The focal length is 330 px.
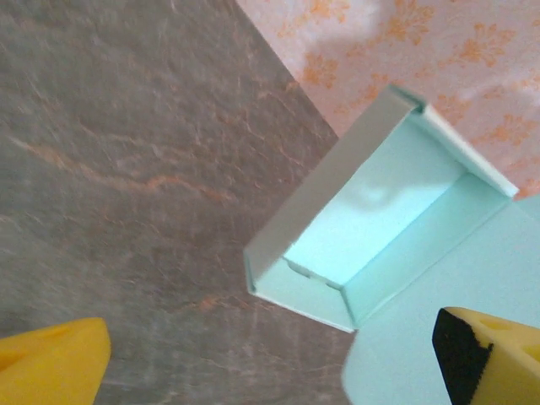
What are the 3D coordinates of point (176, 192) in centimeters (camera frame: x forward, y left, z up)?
(29.0, 7.8, 0.9)

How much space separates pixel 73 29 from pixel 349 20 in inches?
11.93

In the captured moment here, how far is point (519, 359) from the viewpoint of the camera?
6.3 cm

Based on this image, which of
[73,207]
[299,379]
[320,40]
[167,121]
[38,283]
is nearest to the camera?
[38,283]

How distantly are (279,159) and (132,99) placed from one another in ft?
0.623

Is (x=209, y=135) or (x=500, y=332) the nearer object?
(x=500, y=332)

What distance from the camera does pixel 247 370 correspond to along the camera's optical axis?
0.308 metres

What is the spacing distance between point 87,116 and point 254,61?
0.237 metres

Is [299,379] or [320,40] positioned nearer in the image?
[299,379]

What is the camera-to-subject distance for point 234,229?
33.3 centimetres

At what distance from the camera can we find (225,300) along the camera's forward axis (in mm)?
306

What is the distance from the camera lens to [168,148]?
294 millimetres

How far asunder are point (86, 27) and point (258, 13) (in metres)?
0.233

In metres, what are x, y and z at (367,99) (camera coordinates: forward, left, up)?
(0.481, -0.148, 0.150)

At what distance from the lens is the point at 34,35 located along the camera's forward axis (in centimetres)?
22.9

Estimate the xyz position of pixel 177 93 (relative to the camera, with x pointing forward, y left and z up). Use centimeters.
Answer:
(31.4, 8.4, 10.4)

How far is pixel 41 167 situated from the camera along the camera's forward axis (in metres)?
0.216

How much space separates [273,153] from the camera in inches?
15.97

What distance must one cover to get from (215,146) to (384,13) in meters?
0.255

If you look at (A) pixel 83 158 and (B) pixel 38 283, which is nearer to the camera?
(B) pixel 38 283

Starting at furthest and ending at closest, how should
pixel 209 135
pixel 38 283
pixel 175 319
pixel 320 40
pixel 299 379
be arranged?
1. pixel 320 40
2. pixel 299 379
3. pixel 209 135
4. pixel 175 319
5. pixel 38 283

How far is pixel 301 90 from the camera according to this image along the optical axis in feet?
1.607

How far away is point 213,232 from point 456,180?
208 mm
